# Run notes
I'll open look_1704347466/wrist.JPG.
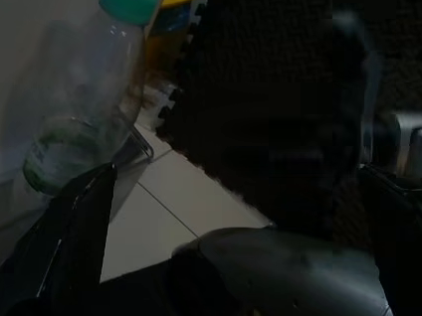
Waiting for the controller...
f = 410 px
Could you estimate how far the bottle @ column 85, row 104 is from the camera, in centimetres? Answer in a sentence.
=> In this image, the depth of the bottle @ column 85, row 104 is roughly 28.4 cm.
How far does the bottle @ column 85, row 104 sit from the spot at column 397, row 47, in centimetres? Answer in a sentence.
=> The vector from the spot at column 397, row 47 to the bottle @ column 85, row 104 has a length of 72.1 cm.
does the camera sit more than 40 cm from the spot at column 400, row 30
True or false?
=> true
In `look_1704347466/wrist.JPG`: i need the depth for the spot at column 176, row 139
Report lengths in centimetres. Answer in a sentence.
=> The distance from the camera to the spot at column 176, row 139 is 100.9 cm.
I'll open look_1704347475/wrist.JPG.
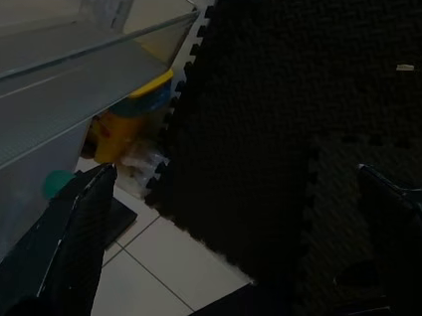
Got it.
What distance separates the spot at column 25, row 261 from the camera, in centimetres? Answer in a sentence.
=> The spot at column 25, row 261 sits 7.4 cm from the camera.
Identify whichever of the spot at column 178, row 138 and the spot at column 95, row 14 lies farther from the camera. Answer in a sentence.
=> Of the two, the spot at column 178, row 138 and the spot at column 95, row 14, the farther is the spot at column 178, row 138.
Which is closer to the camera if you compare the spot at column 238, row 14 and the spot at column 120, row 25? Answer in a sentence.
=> Measured from the camera, the closer of the spot at column 238, row 14 and the spot at column 120, row 25 is the spot at column 120, row 25.
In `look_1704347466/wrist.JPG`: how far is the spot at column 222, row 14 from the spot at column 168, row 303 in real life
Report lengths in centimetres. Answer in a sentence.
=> The straight-line distance between the spot at column 168, row 303 and the spot at column 222, row 14 is 67.8 cm.
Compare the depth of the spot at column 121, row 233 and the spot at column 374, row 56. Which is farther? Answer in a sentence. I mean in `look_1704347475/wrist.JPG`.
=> Out of the spot at column 121, row 233 and the spot at column 374, row 56, the one further from the camera is the spot at column 121, row 233.
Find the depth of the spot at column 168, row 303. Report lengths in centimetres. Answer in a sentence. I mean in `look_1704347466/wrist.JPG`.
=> From the look of it, the spot at column 168, row 303 is 46.9 cm from the camera.
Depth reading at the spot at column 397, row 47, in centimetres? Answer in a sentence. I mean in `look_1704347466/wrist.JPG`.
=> Along the camera's viewing axis, the spot at column 397, row 47 is 80.1 cm out.
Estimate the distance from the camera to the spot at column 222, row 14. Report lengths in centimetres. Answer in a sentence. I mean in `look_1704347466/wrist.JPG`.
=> The distance between the camera and the spot at column 222, row 14 comes out to 92.1 cm.
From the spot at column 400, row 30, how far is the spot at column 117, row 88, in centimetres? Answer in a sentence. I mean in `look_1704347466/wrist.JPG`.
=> The distance from the spot at column 400, row 30 to the spot at column 117, row 88 is 71.3 cm.
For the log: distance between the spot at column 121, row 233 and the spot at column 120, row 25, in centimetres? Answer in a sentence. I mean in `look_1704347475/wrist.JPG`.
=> Measured in 3D, the distance from the spot at column 121, row 233 to the spot at column 120, row 25 is 73.8 cm.
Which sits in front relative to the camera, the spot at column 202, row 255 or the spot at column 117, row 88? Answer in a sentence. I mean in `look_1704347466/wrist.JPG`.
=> Between the spot at column 202, row 255 and the spot at column 117, row 88, the one more in the foreground is the spot at column 117, row 88.
